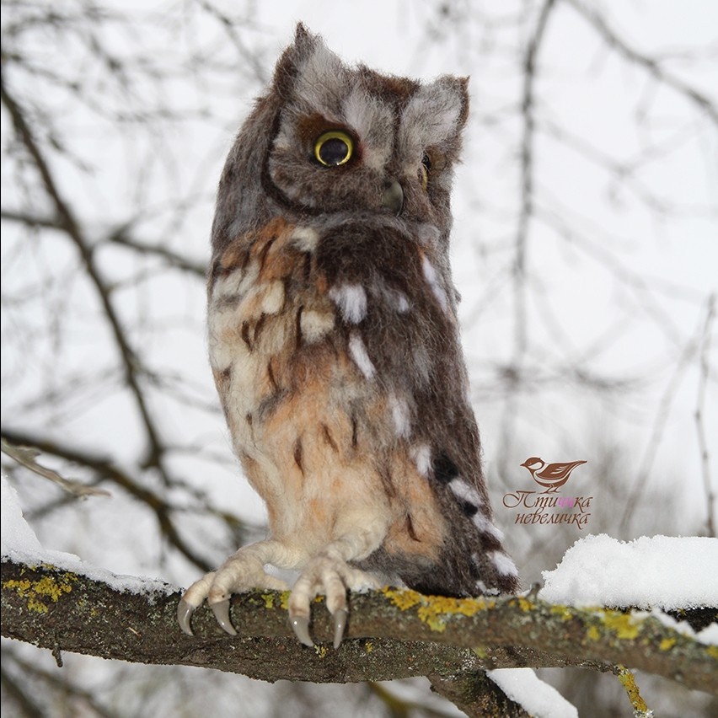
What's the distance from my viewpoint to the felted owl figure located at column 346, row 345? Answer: The depth is 0.404 meters.
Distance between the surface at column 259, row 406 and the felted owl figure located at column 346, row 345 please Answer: approx 0.037 meters
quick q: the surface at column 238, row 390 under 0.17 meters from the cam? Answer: nope
